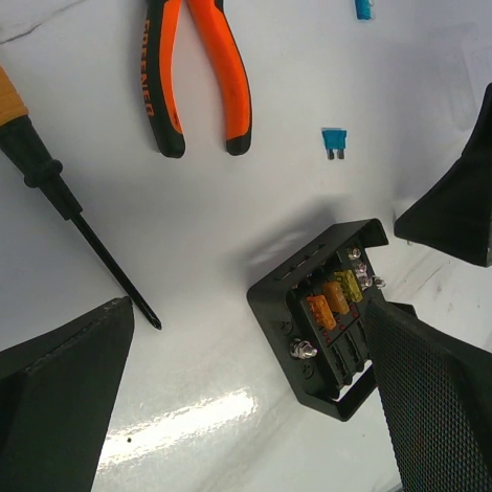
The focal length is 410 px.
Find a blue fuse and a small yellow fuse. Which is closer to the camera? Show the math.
Blue fuse: at (335, 136), depth ≈ 26.5 cm
Small yellow fuse: at (333, 290), depth ≈ 21.7 cm
Comparison: 21.7 < 26.5
Answer: small yellow fuse
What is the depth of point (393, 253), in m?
0.30
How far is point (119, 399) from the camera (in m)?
0.18
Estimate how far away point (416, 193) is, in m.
0.32
